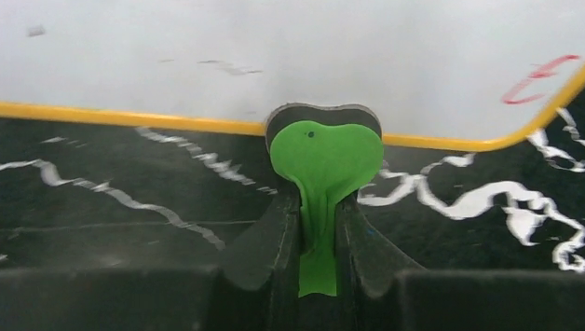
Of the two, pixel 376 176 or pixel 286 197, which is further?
pixel 376 176

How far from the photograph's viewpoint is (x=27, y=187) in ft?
0.490

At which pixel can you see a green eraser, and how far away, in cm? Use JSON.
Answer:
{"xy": [322, 172], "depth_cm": 12.3}

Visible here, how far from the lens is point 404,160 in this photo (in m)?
0.160

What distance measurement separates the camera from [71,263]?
0.157 metres

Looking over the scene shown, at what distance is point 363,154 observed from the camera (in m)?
0.120

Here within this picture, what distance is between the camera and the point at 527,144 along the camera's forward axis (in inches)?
6.45

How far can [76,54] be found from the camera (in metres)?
0.139

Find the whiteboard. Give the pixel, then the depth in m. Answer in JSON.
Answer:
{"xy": [308, 14], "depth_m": 0.135}

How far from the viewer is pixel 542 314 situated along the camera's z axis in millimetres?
30

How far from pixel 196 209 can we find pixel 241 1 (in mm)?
77

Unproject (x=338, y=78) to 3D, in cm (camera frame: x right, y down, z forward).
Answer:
(1.7, -3.2, 14.6)

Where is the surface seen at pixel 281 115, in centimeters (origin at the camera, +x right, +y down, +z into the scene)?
(-0.3, -1.6, 12.6)

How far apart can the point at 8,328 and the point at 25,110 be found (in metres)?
0.135

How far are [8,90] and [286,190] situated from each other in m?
0.100

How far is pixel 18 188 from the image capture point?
14.9cm

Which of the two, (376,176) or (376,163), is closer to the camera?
(376,163)

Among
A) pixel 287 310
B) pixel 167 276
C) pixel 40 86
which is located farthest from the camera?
pixel 40 86

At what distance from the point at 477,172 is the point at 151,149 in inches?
5.12
